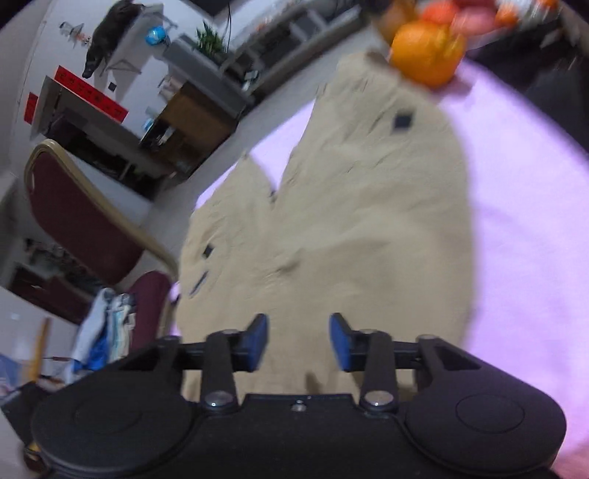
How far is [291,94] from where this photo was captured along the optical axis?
5.427ft

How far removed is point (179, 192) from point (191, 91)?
0.992m

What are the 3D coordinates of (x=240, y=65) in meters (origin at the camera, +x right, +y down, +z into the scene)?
(-0.485, -1.544, 1.788)

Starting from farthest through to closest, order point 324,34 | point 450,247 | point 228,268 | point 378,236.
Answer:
point 324,34 > point 228,268 > point 378,236 > point 450,247

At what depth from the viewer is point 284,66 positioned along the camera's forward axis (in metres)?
1.846

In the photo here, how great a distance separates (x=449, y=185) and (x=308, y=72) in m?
1.949

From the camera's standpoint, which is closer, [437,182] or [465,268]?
[465,268]

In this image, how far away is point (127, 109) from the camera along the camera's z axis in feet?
6.567

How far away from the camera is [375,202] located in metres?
0.268

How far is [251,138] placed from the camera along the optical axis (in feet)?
5.642

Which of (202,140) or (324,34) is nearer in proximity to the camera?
(324,34)

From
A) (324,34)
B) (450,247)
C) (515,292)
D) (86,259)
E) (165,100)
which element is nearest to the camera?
(515,292)

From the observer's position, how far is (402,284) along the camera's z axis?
215mm

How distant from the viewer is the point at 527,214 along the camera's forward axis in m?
0.165

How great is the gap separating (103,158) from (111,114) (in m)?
1.482

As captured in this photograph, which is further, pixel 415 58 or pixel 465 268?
pixel 415 58

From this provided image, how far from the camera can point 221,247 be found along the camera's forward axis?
46.4cm

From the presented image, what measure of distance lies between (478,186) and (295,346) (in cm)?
22.2

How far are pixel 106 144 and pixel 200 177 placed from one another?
7.685ft

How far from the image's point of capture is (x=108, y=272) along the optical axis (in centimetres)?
66.1

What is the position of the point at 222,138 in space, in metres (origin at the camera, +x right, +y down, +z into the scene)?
(-0.663, -1.001, 2.115)

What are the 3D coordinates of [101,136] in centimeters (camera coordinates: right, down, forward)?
(-283.3, -169.8, 286.8)

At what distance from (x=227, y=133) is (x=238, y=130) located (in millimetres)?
122
